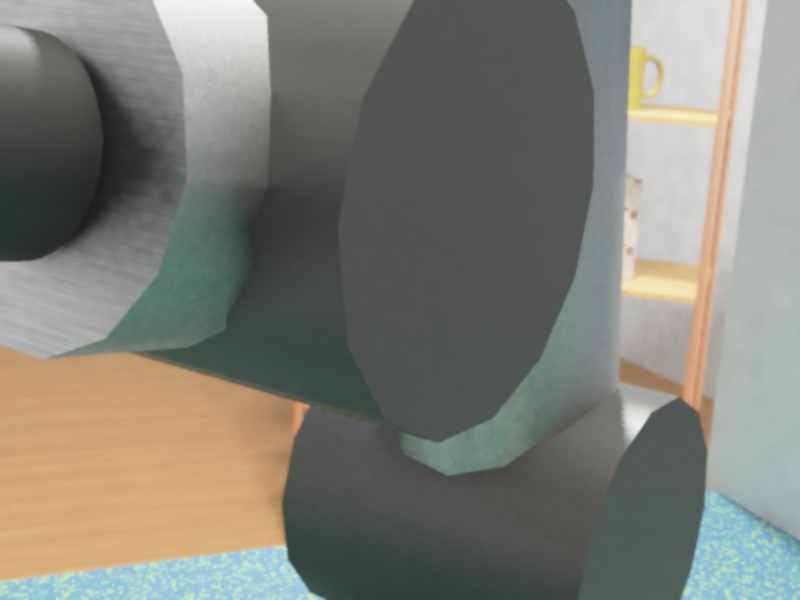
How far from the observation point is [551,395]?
375mm

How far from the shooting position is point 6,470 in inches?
98.60

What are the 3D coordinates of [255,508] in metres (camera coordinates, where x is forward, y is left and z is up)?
(2.400, 0.279, -0.403)

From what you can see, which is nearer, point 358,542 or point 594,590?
point 594,590

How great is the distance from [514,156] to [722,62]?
308.5 centimetres

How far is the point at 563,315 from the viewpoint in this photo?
367 mm

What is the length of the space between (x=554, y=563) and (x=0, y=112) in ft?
0.739

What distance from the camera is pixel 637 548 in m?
0.393

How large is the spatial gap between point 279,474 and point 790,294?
77.89 inches

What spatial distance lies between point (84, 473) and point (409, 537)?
7.335 feet

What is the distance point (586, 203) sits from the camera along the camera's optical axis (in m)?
0.299

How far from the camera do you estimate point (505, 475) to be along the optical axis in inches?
14.92

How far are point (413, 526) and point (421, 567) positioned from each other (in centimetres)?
1.3

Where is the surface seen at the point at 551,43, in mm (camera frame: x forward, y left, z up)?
(269, -33, 56)

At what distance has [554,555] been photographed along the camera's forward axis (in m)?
0.365

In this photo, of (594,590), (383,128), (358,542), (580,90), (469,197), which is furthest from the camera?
(358,542)

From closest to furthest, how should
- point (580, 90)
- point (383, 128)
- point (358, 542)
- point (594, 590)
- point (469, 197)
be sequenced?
1. point (383, 128)
2. point (469, 197)
3. point (580, 90)
4. point (594, 590)
5. point (358, 542)

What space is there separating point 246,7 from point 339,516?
212mm

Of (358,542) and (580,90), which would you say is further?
(358,542)

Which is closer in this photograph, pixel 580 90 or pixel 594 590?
pixel 580 90

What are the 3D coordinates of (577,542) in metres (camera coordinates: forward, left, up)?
(0.361, -0.052, -0.070)

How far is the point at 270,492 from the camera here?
2481 millimetres

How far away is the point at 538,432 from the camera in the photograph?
0.379 meters
